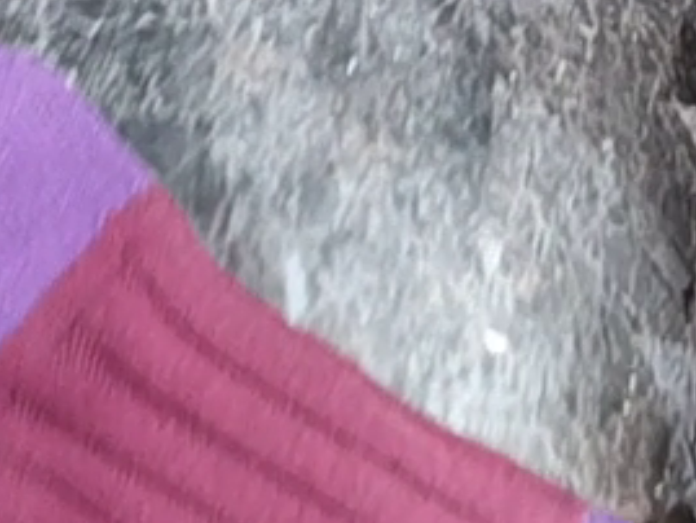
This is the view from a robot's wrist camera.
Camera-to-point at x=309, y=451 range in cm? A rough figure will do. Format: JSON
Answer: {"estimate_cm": 12}
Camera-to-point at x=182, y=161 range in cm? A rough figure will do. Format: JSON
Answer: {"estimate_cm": 13}
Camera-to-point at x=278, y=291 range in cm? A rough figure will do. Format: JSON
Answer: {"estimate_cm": 13}
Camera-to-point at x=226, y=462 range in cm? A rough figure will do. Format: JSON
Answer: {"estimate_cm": 12}
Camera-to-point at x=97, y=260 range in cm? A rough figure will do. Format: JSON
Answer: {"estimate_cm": 12}
